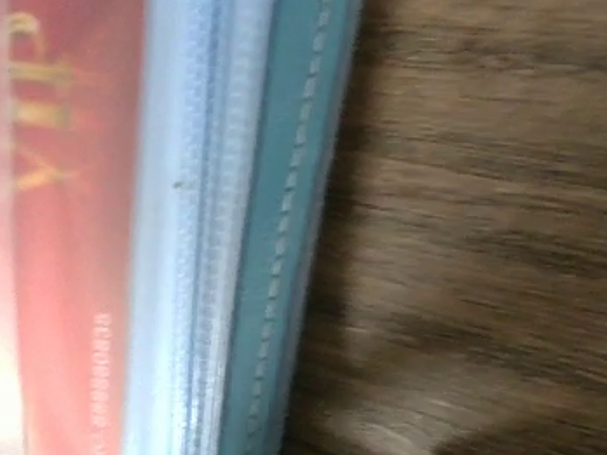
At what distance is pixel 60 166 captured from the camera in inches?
4.16

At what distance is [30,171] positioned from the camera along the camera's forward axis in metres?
0.108

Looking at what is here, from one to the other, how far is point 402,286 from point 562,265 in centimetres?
2.1

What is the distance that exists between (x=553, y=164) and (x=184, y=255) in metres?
0.051

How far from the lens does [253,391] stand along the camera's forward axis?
3.70 inches

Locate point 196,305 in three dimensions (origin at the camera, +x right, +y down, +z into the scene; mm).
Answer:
(-15, 11, 96)

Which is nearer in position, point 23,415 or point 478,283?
point 478,283

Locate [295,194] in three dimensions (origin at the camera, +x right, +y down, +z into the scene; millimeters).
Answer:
(-1, -4, 89)

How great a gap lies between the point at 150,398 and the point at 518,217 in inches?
2.34

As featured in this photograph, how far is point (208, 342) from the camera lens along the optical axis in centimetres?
9.5

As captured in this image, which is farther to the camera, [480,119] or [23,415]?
[23,415]

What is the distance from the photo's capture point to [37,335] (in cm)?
11.1

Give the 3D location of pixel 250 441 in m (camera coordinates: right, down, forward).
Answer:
(-0.008, 0.031, 0.095)

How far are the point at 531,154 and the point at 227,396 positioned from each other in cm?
5.2

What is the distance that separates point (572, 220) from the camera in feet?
0.275

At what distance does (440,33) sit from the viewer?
3.55 inches

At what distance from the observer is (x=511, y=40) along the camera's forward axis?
86 millimetres

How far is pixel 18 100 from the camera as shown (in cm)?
10.7

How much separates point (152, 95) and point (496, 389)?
62 mm

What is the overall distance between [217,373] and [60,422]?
3.5 cm
